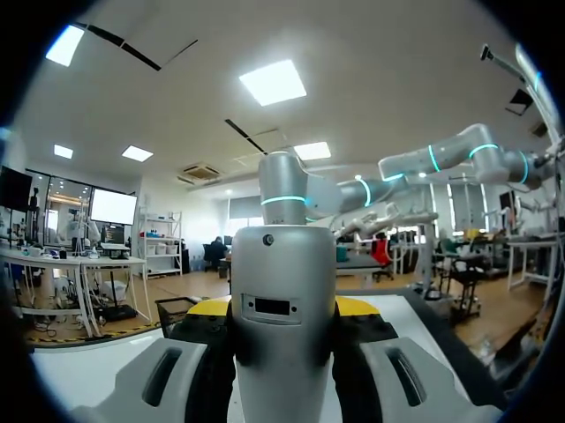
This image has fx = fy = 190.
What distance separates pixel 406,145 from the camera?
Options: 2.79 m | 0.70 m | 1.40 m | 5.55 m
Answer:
2.79 m
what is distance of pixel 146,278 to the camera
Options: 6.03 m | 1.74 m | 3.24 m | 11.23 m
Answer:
3.24 m
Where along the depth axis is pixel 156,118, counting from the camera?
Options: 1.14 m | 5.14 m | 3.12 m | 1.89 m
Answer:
1.89 m
